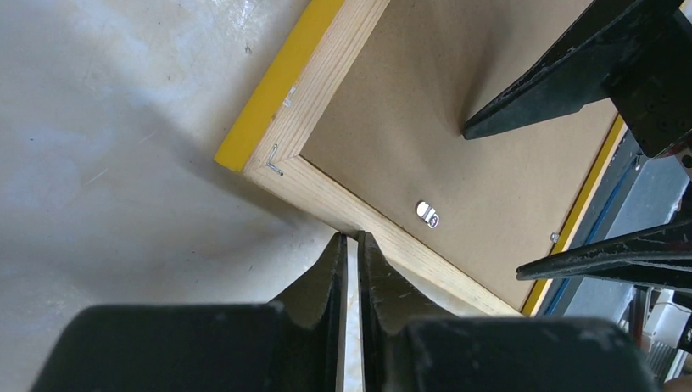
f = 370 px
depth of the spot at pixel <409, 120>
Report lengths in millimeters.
Its depth is about 161 mm.
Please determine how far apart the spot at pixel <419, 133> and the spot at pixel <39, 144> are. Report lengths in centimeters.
Best guess: 13.5 cm.
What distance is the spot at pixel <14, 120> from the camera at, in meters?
About 0.088 m.
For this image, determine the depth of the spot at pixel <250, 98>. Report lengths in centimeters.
Depth: 12.2 cm.
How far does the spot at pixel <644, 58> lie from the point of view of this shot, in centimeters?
Close to 15.6 cm.
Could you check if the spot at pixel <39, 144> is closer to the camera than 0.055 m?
no
